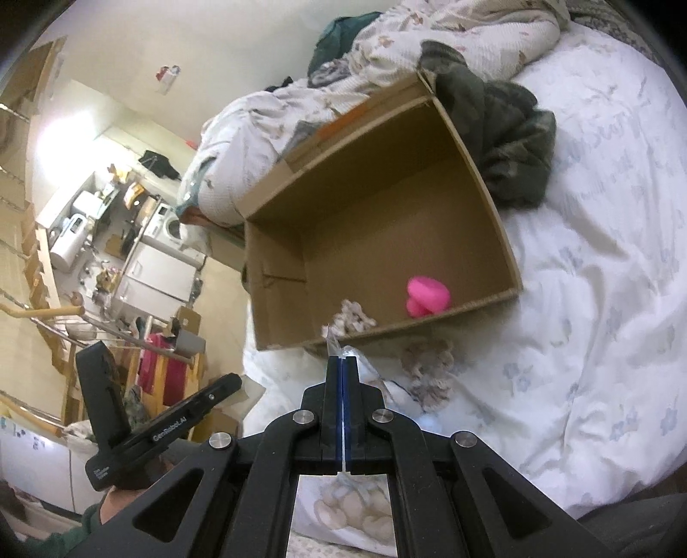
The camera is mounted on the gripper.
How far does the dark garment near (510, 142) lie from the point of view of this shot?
21 cm.
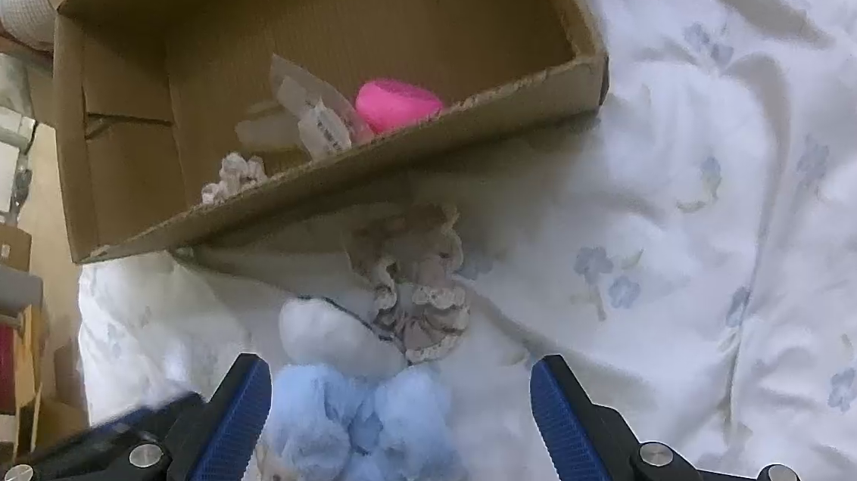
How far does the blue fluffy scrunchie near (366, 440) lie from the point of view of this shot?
18 cm.
